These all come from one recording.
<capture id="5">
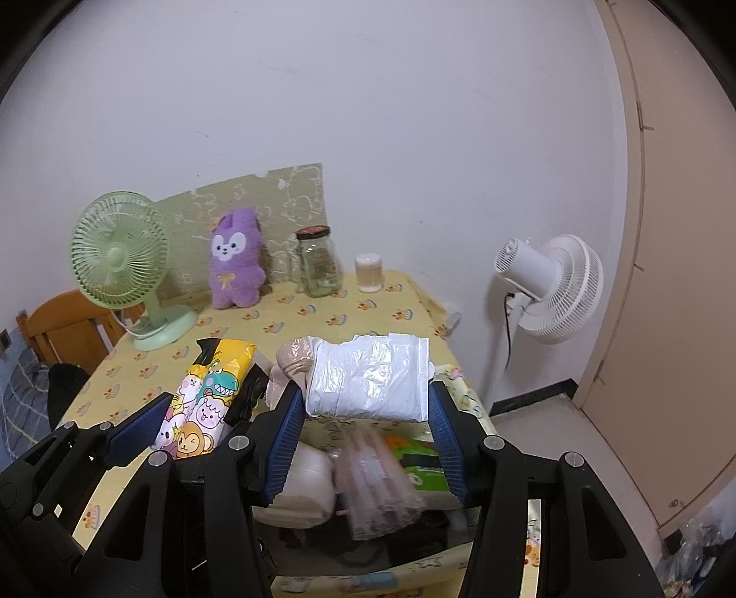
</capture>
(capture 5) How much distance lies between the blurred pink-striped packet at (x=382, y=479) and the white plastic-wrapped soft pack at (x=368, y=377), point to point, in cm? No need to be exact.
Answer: ~10 cm
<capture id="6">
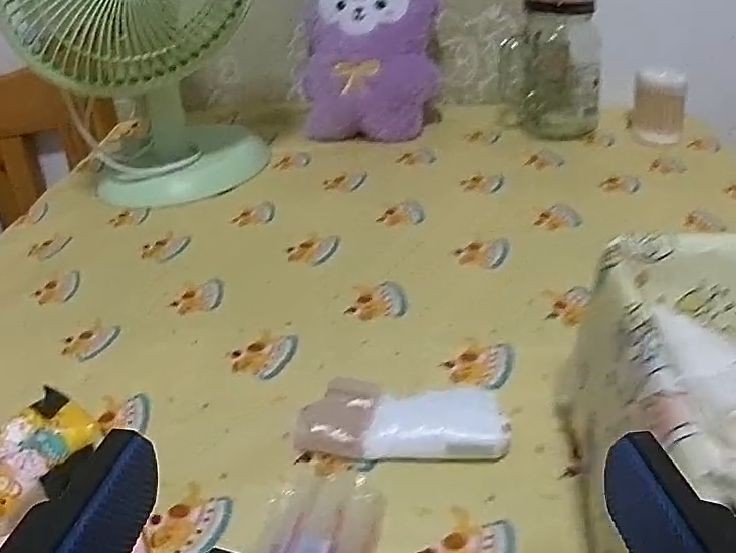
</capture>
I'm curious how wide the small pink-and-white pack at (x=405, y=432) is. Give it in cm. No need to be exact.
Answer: ~3 cm
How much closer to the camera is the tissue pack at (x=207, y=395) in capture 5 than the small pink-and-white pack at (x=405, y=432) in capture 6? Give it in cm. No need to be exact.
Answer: 15 cm
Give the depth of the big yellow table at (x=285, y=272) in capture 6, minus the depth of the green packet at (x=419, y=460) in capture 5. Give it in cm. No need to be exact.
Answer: 22 cm
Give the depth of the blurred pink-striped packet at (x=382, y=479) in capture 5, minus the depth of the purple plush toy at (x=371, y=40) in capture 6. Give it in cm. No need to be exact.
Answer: -41 cm
